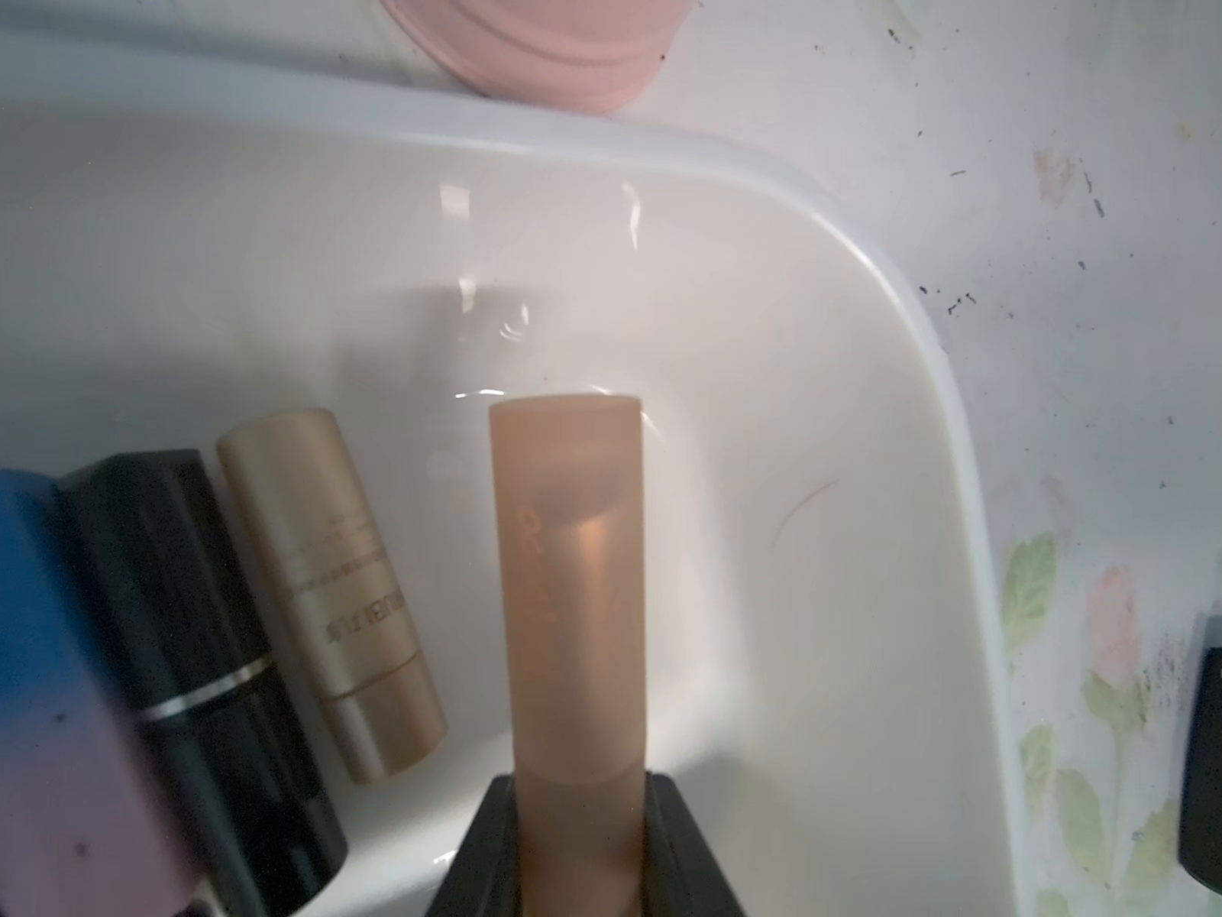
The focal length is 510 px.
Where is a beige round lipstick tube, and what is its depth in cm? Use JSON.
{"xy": [283, 456], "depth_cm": 9.2}
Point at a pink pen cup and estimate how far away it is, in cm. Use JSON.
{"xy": [573, 55], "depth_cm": 11.3}
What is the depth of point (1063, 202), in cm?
22.1
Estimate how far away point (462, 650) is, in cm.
11.7
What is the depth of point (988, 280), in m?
0.200
